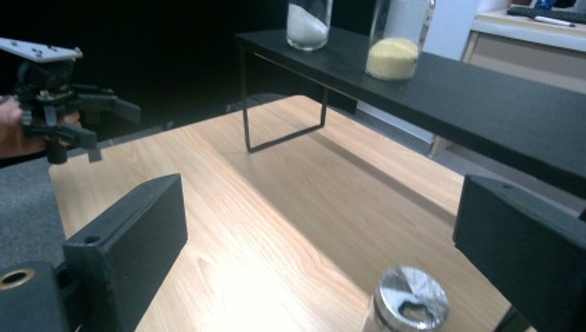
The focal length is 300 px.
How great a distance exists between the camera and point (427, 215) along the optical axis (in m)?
0.52

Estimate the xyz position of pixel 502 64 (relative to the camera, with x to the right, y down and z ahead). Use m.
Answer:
(0.971, -0.474, 1.383)

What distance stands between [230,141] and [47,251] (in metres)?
1.10

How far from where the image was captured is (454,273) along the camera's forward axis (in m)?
0.42

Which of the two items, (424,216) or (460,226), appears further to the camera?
(424,216)

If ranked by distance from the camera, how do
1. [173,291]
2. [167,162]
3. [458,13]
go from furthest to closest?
[458,13] → [167,162] → [173,291]

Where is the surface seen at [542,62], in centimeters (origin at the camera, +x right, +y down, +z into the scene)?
(106.4, -44.2, 127.3)

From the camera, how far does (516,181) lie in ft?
5.39

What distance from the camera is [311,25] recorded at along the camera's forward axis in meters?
0.42

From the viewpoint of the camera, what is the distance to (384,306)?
0.25 meters

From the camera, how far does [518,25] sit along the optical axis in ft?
4.15

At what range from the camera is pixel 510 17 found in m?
1.31

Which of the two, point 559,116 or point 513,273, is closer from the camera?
point 513,273

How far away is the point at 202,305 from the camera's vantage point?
0.37m

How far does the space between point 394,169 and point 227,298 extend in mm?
425

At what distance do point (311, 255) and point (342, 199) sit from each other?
142mm

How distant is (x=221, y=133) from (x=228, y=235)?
1.114 ft

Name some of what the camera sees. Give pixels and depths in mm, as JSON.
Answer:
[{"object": "jar", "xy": [408, 305], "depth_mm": 240}]
